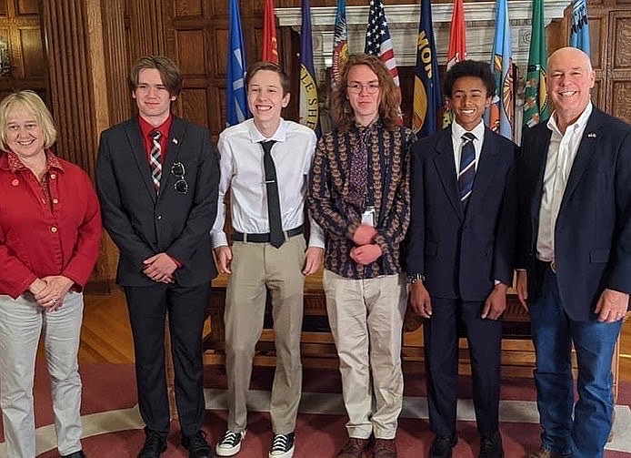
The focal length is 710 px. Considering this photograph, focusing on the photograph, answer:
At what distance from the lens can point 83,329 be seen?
4.56 m

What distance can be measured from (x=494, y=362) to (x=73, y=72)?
360 cm

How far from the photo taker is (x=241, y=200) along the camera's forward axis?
8.75 ft

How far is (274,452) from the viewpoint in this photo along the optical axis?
2.77 m

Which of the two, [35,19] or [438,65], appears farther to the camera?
[35,19]

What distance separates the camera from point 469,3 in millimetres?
4895

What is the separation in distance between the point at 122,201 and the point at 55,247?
0.94ft

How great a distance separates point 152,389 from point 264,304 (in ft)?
1.74

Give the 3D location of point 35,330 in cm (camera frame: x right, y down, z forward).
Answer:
(-98, 36, 247)

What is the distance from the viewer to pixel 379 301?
8.54 feet

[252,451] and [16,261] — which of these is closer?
[16,261]

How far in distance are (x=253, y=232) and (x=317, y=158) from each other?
1.20ft

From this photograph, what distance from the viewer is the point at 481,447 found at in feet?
8.95

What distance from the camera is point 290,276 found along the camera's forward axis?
2660mm

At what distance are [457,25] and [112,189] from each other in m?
2.93

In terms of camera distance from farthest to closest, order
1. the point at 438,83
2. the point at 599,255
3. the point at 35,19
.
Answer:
the point at 35,19 → the point at 438,83 → the point at 599,255

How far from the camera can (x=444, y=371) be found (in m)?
2.65

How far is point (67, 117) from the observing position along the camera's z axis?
493 centimetres

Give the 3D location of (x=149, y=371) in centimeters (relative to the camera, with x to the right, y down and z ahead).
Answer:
(-63, 54, 268)

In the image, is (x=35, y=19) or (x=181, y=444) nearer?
(x=181, y=444)

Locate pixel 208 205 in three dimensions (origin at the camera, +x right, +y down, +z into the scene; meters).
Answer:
(-0.39, -0.09, 2.61)

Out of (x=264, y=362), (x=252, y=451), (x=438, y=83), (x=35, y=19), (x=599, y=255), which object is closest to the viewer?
(x=599, y=255)

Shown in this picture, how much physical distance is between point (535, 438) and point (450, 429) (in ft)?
1.44
